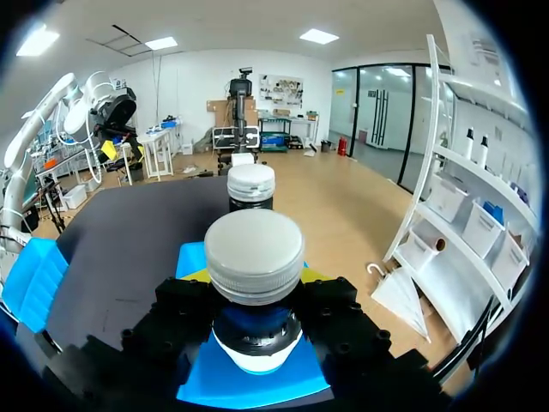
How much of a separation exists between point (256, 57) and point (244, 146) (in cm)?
257.8

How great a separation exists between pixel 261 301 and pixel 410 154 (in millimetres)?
3451

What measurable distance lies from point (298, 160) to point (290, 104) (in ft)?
5.526

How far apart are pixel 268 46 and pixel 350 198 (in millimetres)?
3654

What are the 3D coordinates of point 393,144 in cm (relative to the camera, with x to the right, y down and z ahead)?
(238.7, -104.6, 263.0)

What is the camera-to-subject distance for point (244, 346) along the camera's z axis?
7.5 centimetres

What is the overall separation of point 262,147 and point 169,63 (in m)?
2.960

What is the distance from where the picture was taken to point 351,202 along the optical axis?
2087 mm

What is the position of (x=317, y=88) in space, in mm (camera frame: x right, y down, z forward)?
(1351, -2847, 3833)

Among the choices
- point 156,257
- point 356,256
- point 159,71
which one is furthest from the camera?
point 159,71

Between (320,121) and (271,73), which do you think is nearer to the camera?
(271,73)

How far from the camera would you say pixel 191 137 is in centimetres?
369.0

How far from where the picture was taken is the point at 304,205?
6.547 feet

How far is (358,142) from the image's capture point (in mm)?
3527

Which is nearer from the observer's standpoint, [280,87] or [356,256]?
[356,256]

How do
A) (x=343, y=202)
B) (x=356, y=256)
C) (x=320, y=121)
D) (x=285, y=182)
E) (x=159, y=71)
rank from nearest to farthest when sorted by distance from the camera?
(x=356, y=256) < (x=343, y=202) < (x=285, y=182) < (x=159, y=71) < (x=320, y=121)

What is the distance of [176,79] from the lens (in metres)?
2.971

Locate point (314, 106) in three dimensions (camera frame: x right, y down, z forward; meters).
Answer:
(1.271, -2.403, 4.073)

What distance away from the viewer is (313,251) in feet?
4.590

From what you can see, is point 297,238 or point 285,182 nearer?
point 297,238

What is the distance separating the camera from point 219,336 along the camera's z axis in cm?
8.3

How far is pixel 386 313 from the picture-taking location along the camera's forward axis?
0.806 meters

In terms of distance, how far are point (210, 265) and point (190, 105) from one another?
13.865 feet
